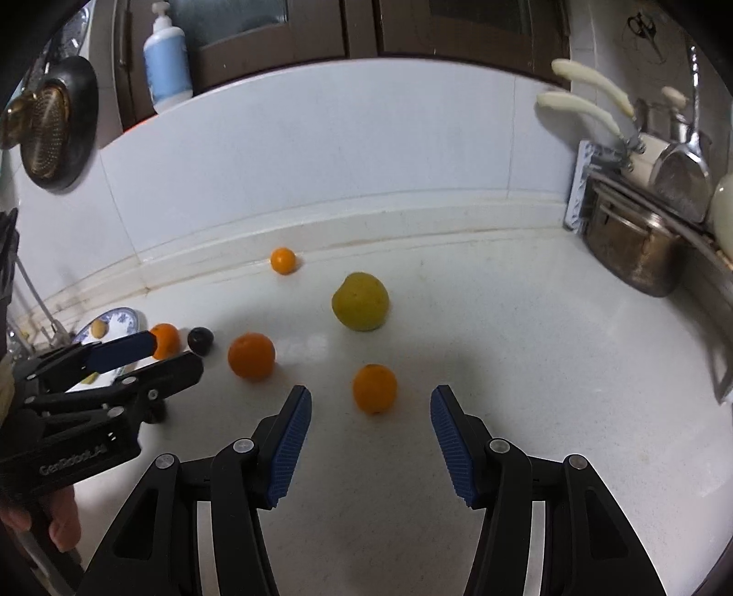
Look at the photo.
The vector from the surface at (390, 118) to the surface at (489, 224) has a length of 8.2 in.
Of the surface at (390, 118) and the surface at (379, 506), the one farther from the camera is the surface at (390, 118).
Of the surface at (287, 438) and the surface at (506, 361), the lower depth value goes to the surface at (287, 438).
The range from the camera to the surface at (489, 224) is 14.9 in.
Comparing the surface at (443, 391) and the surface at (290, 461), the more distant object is the surface at (443, 391).
